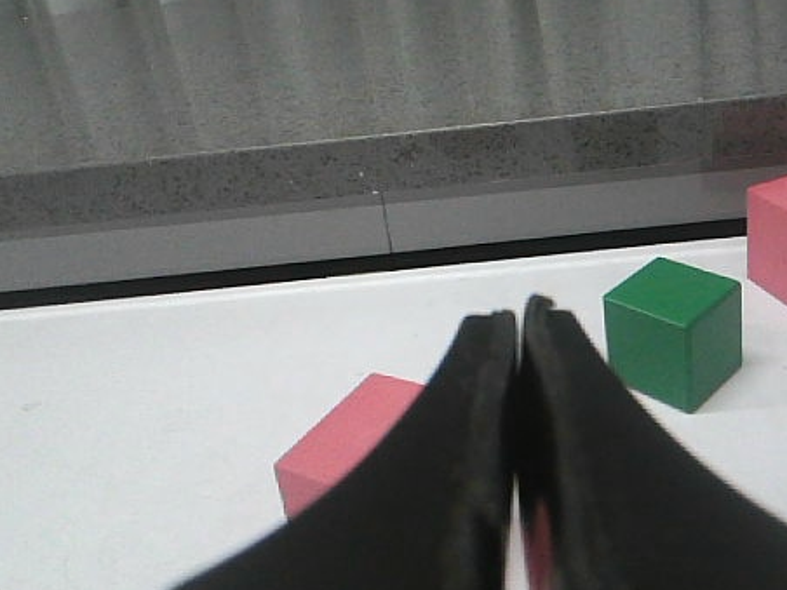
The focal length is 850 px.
- Would a ruler show the green cube @ [672, 314] as wider than 2 inches? Answer in JSON.
- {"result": true}
